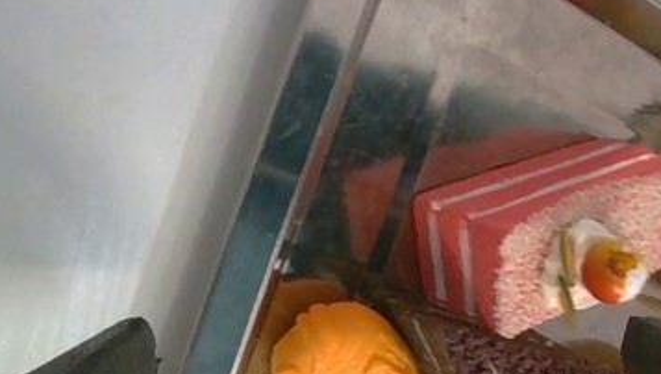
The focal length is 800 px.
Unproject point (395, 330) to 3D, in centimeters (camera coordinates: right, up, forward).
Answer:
(1.5, -3.3, 18.0)

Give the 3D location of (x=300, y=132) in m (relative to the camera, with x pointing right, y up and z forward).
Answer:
(-0.006, 0.011, 0.164)

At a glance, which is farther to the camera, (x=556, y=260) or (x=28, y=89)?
(x=556, y=260)

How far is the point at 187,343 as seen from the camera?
172mm

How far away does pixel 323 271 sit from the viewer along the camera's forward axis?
0.605ft

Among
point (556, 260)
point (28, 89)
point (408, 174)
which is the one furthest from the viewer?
point (408, 174)

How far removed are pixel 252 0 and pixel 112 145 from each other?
0.04 metres

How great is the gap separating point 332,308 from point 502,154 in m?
0.06

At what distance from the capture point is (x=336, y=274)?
18.6 cm

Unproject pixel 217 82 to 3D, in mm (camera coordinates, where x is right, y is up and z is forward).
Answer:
(-22, 21, 164)

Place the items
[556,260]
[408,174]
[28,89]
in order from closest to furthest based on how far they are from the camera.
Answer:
1. [28,89]
2. [556,260]
3. [408,174]

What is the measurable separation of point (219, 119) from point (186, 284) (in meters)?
0.04

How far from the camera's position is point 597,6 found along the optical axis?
20.5 cm

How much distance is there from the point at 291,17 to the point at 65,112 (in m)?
0.05

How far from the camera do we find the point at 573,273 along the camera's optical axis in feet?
0.55

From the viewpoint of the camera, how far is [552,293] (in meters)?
0.17

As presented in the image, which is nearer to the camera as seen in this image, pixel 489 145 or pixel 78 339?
pixel 78 339

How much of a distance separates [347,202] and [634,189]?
0.07 m

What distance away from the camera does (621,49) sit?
21.4 centimetres

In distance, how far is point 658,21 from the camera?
0.21 meters

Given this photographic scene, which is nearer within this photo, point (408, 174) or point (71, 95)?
point (71, 95)

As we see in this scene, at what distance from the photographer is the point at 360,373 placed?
17.3 cm

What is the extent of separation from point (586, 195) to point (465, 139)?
0.112 ft
